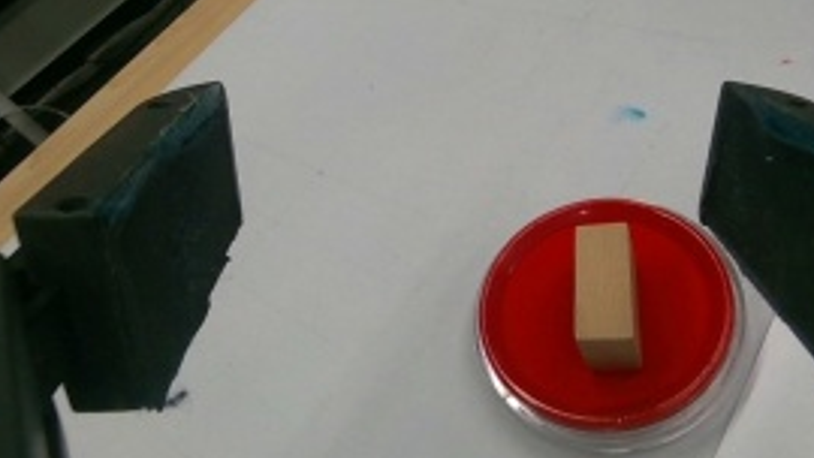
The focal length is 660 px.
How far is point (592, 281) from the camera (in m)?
0.177
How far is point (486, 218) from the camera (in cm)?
25.0
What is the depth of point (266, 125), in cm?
33.5
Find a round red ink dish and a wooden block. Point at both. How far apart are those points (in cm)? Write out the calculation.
Round red ink dish: at (607, 411), depth ≈ 17.7 cm
Wooden block: at (607, 332), depth ≈ 16.7 cm
Gap in the image plane ≈ 2.4 cm
Depth gap = 17.7 - 16.7 = 1.0 cm
Straight-line distance = √(gap in the image plane² + depth gap²) = √(2.4² + 1.0²) = 2.6 cm
